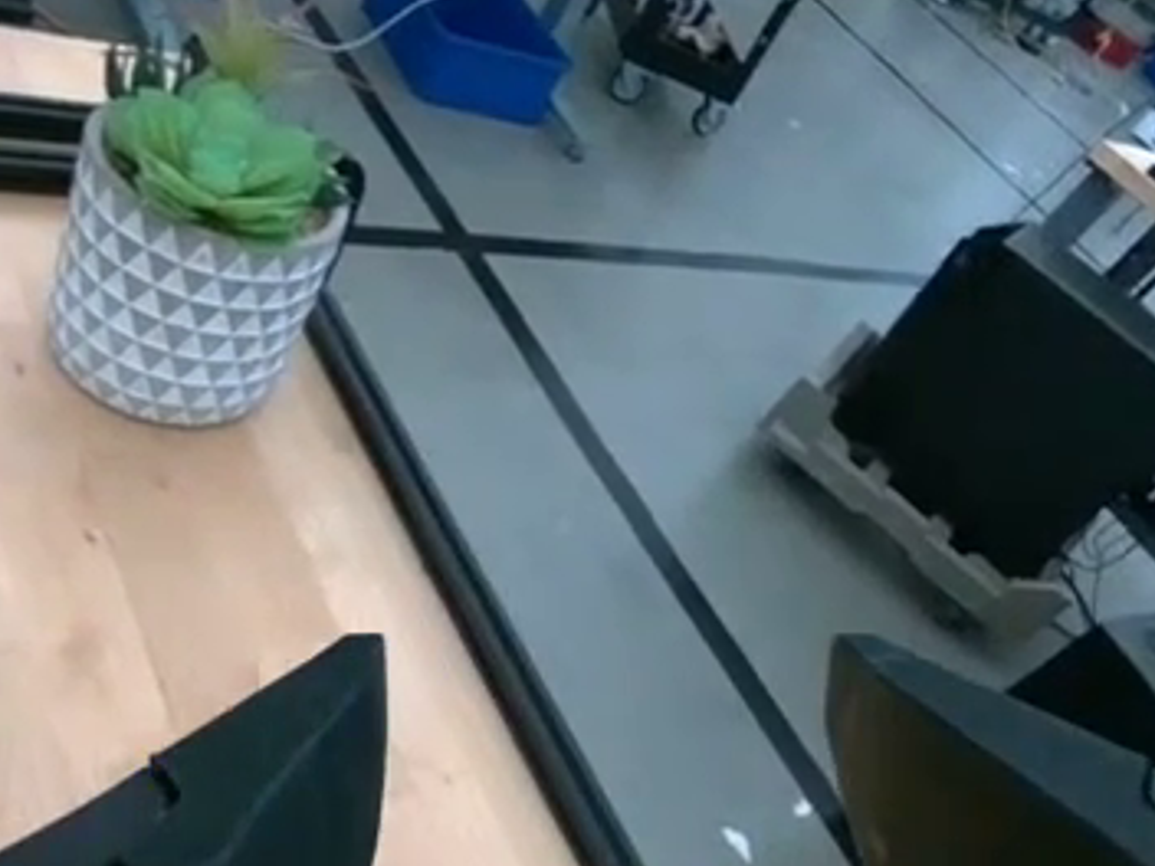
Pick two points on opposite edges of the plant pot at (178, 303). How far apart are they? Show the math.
Physical span: about 11.9 cm
Edges: (62, 243), (298, 334)
Span in pixels = sqrt((298 - 62)^2 + (334 - 243)^2) = 253 px
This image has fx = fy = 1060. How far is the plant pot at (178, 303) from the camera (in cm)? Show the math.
Depth = focal length * physical span / span in pixels = 1060 * 11.9 / 253 = 49.9 cm
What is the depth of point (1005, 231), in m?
2.09
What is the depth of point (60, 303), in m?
0.53
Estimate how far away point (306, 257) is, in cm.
51.5
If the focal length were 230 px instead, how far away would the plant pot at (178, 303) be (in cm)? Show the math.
Depth = focal length * physical span / span in pixels = 230 * 11.9 / 253 = 10.8 cm
